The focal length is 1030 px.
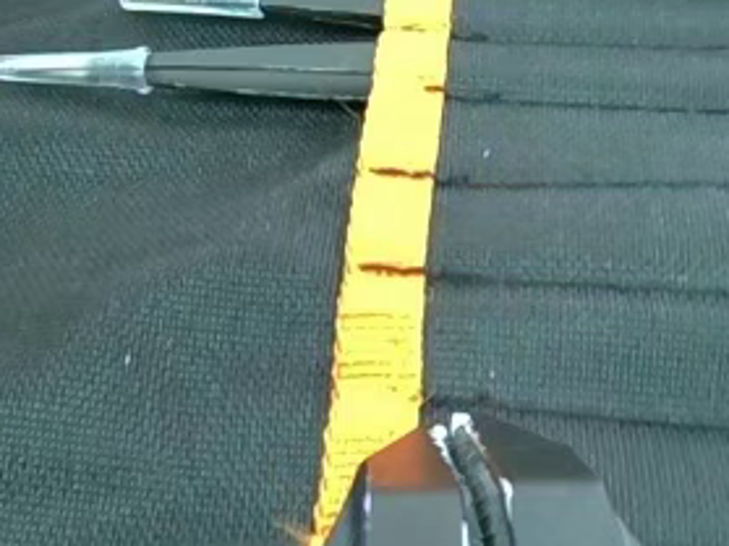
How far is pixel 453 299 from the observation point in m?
0.122

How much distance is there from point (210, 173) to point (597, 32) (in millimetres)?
63

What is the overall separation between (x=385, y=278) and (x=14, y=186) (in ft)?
0.193

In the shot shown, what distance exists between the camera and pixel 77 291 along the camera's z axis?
0.131 meters

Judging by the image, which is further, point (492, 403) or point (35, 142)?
point (35, 142)

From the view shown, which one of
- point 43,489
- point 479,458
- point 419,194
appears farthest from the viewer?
point 419,194

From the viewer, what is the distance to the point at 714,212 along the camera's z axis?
0.422ft

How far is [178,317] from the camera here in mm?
122

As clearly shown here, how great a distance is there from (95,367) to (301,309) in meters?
0.025

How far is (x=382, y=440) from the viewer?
0.363 ft

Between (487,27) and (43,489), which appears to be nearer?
(43,489)

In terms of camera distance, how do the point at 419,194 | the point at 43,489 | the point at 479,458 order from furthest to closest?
the point at 419,194
the point at 43,489
the point at 479,458

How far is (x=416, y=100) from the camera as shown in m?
0.145

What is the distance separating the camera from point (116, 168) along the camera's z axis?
149mm

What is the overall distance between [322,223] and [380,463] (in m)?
0.056

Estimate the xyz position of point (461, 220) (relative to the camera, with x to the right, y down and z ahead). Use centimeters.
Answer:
(1.2, -0.6, 13.0)

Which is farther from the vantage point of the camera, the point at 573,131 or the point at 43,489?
the point at 573,131

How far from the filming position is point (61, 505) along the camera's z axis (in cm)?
10.8

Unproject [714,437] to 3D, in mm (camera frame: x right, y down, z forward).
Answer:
(39, 19, 113)

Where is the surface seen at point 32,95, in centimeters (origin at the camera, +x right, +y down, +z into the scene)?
(-5.1, -2.7, 15.8)

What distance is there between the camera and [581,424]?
4.44 inches

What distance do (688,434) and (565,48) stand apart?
68mm

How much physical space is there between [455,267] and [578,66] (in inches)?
1.85
